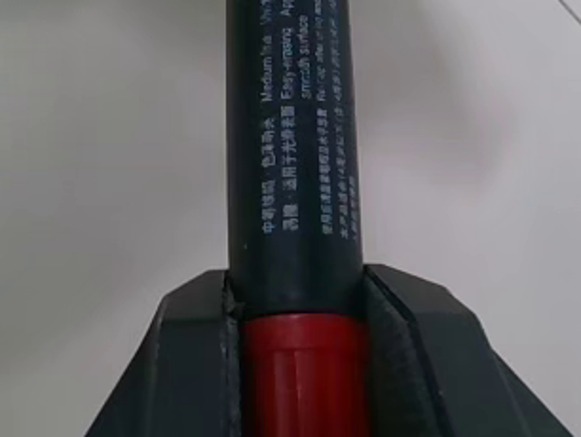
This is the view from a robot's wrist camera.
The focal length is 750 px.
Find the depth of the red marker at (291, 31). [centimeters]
It's roughly 9.6 centimeters from the lens.
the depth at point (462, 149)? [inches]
The depth is 9.0 inches.
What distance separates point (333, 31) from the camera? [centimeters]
9.8 centimeters or so.
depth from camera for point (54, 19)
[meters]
Roughly 0.178 meters from the viewpoint.
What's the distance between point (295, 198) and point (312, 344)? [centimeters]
Estimated: 1.8 centimeters.
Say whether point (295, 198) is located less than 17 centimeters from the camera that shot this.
Yep
